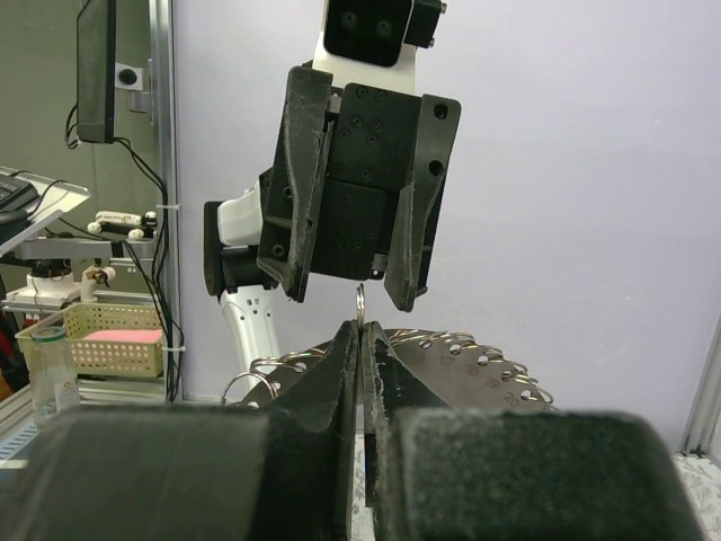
the point at (65, 263) depth (from camera) ... 1.266 meters.
shallower of the point at (106, 327) and the point at (451, 222) ... The point at (451, 222).
the point at (585, 219) z-depth ... 0.757 meters.
depth to the point at (335, 186) ... 0.229 meters.
the point at (585, 219) → the point at (62, 19) length ... 2.679 meters.
